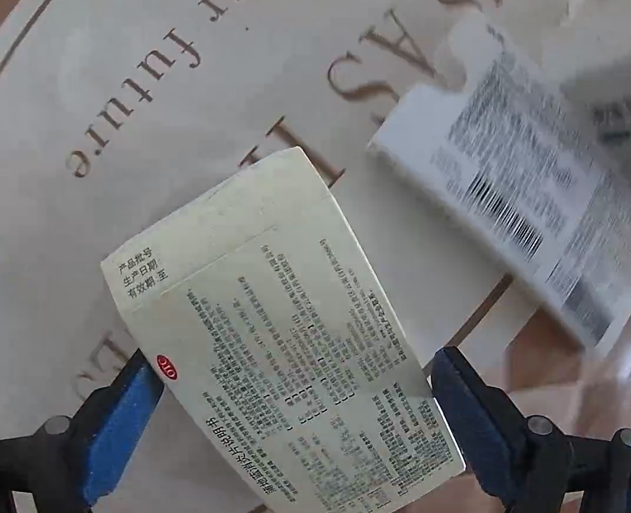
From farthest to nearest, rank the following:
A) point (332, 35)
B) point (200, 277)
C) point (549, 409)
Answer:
point (549, 409) → point (332, 35) → point (200, 277)

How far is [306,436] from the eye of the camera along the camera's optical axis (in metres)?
0.086

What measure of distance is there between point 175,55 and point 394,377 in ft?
0.387

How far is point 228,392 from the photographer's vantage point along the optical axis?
0.082 m

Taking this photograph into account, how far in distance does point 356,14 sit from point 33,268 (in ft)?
0.487

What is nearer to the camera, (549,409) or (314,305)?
(314,305)

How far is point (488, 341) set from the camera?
0.116 metres

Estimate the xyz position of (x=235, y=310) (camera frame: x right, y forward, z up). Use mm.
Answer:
(-18, 80, -12)

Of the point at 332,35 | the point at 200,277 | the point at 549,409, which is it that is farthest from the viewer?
the point at 549,409

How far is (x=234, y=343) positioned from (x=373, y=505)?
6.9 centimetres

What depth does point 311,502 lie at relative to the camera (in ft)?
0.295

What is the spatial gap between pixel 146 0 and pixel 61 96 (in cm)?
4.7

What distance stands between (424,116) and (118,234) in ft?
0.346

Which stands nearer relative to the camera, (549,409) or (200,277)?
(200,277)

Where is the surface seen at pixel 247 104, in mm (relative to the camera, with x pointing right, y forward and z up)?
(-21, 104, 47)

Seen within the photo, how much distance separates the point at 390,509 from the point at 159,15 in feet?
0.597

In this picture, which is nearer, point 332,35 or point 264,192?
point 264,192

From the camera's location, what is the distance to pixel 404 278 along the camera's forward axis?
0.112 metres

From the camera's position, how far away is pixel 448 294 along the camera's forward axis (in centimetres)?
11.3

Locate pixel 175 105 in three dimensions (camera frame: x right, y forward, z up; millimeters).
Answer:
(-45, 103, 49)

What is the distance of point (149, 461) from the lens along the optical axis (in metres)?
0.118

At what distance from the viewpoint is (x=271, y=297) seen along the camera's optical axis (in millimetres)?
80

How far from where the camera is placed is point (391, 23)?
10.0cm
